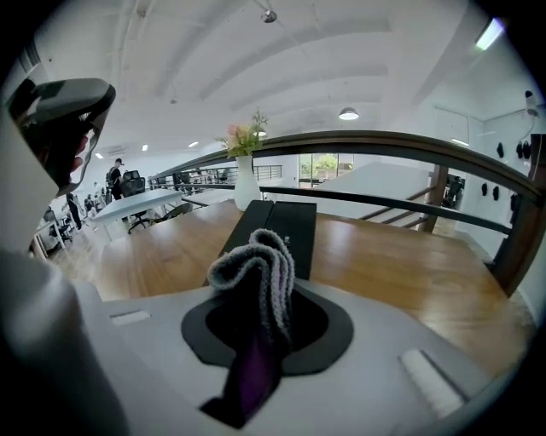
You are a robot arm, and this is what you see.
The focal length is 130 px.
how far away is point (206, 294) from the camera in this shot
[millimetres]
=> around 74 mm
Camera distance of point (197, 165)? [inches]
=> around 39.8 in
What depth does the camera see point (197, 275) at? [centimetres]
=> around 20.0 cm
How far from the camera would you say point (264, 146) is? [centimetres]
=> around 59.9 cm
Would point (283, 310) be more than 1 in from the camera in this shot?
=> yes
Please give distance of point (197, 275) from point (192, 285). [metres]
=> around 0.024 m
